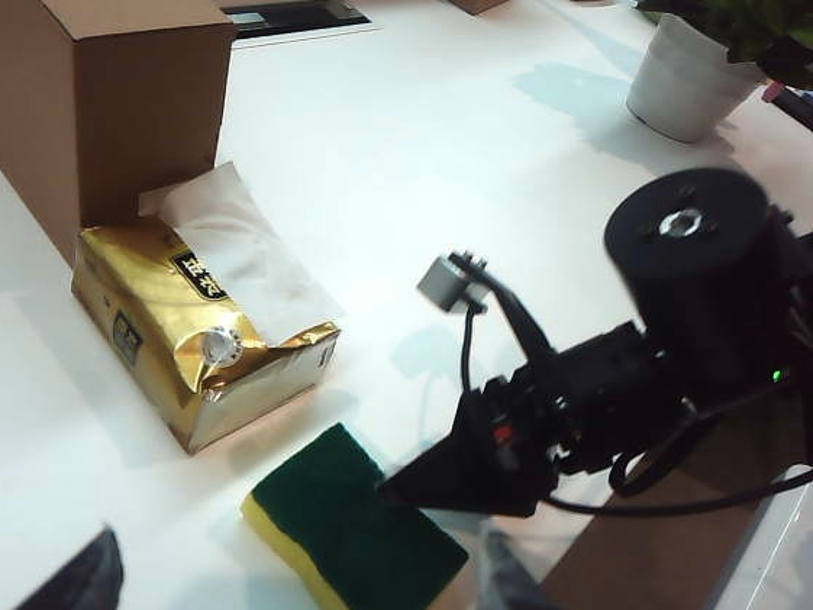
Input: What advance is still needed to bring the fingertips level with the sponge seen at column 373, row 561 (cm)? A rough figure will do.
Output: In the pointing direction, the distance still to close between the jaws and the sponge seen at column 373, row 561 is 16 cm.
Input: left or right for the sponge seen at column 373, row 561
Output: To bring the tool in line with the sponge seen at column 373, row 561, nudge it right.
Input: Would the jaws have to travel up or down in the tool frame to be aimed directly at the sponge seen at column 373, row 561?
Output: To aim directly at the sponge seen at column 373, row 561, the end effector must shift, in its own frame, down.
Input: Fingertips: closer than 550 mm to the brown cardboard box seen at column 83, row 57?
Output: Yes
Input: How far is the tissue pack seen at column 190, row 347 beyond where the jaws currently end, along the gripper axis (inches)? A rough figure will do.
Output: The along-axis distance from the fingertips to the tissue pack seen at column 190, row 347 works out to 9 in.
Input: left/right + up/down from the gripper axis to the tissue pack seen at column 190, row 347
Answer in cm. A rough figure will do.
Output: In gripper coordinates, pointing the fingers straight at the tissue pack seen at column 190, row 347 calls for a shift of 8 cm left and 12 cm down.
